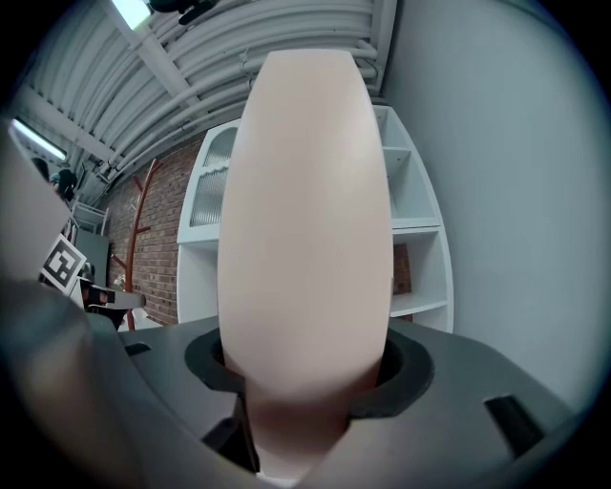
Quick one: depth of the board @ column 305, row 220?
A. 35 mm
B. 116 mm
C. 209 mm
D. 64 mm
D
Please tell me the depth of the point at column 321, row 237 as seen from the camera.
A. 134 mm
B. 63 mm
B
What's farther from the viewpoint: the point at column 415, row 239 or the point at column 272, row 244?
A. the point at column 272, row 244
B. the point at column 415, row 239
B
What distance is the point at column 368, row 130 from the camera at?
A. 67 mm
B. 144 mm
C. 98 mm
A
Camera distance of the point at column 382, row 334?
A. 217 mm
B. 90 mm
C. 58 mm
D. 140 mm
C
Estimate the distance from the camera to the point at column 360, row 258.
A. 28 mm
B. 61 mm
B
how far away is the point at column 221, row 282 from the camera in this shot
A. 30 mm
B. 63 mm
B
If I drew a straight line from the point at column 221, row 282 to the board @ column 305, row 220, how long would it be?
A. 50 mm
B. 108 mm
C. 506 mm
D. 234 mm
A
